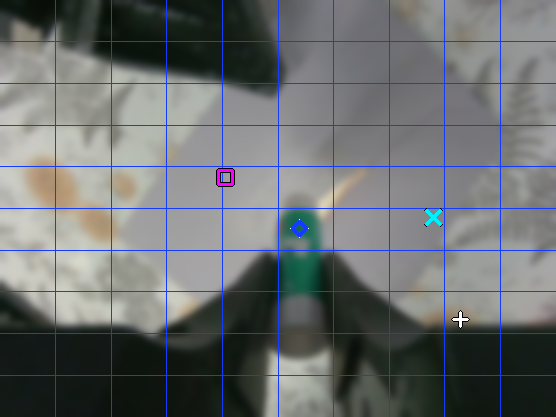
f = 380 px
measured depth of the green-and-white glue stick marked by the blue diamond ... 15.1 cm.
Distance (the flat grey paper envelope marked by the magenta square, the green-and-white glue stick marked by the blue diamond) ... 9.7 cm.
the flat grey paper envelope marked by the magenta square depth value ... 23.4 cm.
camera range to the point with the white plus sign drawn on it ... 23.5 cm.
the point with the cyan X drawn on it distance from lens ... 21.3 cm.
